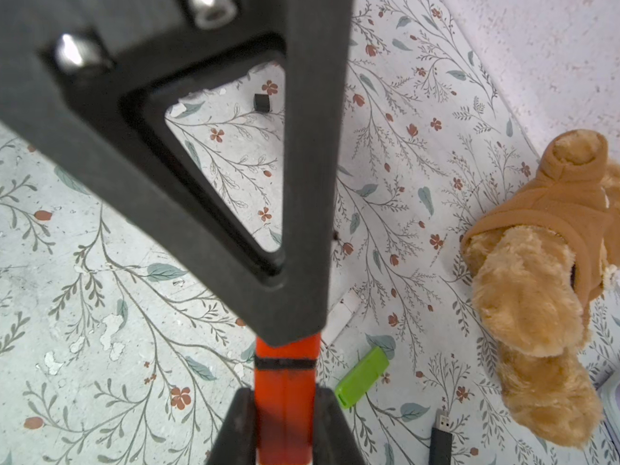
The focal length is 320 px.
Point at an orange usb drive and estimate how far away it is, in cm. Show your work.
Location: (283, 366)
Edge pixels: (254, 397), (313, 401)
Size in the image = sqrt((313 - 254)^2 + (401 - 397)^2) = 59 px
Physical size ≈ 1.7 cm
Depth = focal length * physical size / size in the image = 320 * 1.7 / 59 = 9.2 cm
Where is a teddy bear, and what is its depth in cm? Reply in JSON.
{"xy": [586, 220], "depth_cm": 27.9}
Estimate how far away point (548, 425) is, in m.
0.249
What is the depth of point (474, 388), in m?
0.315
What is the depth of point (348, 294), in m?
0.290
